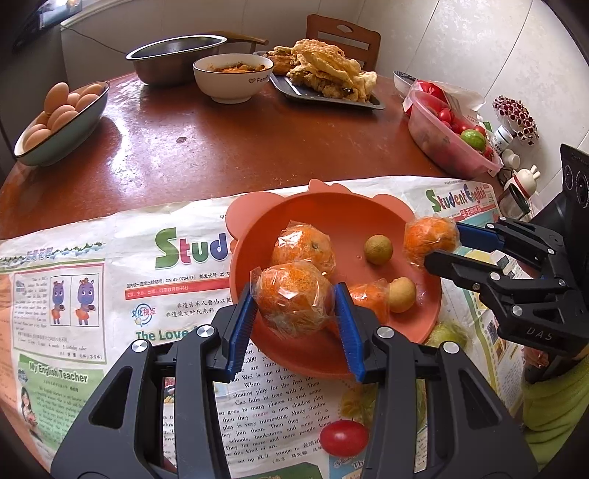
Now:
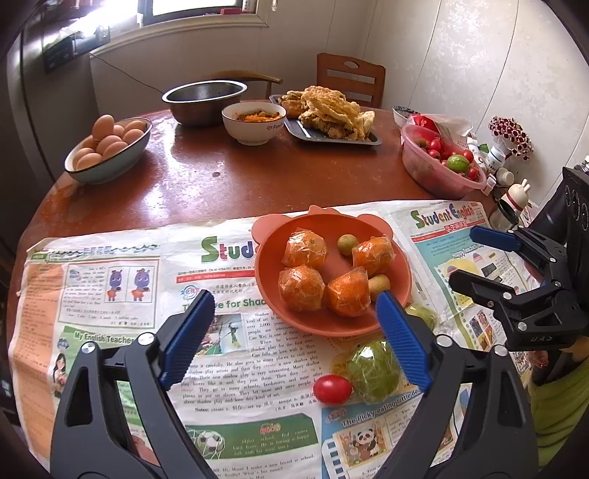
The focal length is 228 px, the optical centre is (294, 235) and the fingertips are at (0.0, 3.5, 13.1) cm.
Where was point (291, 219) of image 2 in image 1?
[284, 200]
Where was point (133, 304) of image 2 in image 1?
[78, 328]
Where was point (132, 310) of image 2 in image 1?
[78, 337]
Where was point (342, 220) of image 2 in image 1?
[356, 203]
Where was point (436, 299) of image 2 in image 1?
[457, 302]
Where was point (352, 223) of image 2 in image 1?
[368, 206]
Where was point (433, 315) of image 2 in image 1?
[464, 333]
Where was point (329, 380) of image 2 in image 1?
[340, 430]
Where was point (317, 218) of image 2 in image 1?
[322, 199]
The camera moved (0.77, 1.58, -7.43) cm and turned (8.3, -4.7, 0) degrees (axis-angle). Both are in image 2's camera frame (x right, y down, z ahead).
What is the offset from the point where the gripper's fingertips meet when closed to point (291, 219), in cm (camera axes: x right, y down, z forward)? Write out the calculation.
Same point in image 1: (284, 200)
Lens distortion: small
With the camera's turn undone = (284, 200) rotated by (-8.3, 4.7, 0) degrees = (303, 233)
Shift in y = 233 - 219 = 14 px
Pixels from centre = 233 - 235 = -2 px
Depth = (focal length * move down - pixels from centre * move ahead) / shift = (228 * 1.58 - (-2) * (-7.43)) / 14 = (360.24 - 14.86) / 14 = 345.38 / 14 = 24.7 cm
Right of the camera = (x - centre x) * depth / focal length = (291 - 294) * 24.7 / 228 = -0.3 cm
Down from the camera = (y - centre y) * depth / focal length = (219 - 235) * 24.7 / 228 = -1.7 cm
Offset = (right, down, depth) - fingertips = (-0.3, -1.7, 24.7) - (0.0, 3.5, 13.1) = (-0.3, -5.2, 11.6) cm
Is that point where the fingertips would close? no
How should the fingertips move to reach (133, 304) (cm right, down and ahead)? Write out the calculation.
Same point in image 1: (78, 328)
Lens distortion: too large to triangulate
Depth by eye ~ 17.4 cm
Right of the camera ~ -15.8 cm
Down from the camera ~ 6.7 cm
Offset = (right, down, depth) - fingertips = (-15.8, 6.7, 17.4) - (0.0, 3.5, 13.1) = (-15.8, 3.2, 4.3) cm
Is that point where the fingertips would close? no
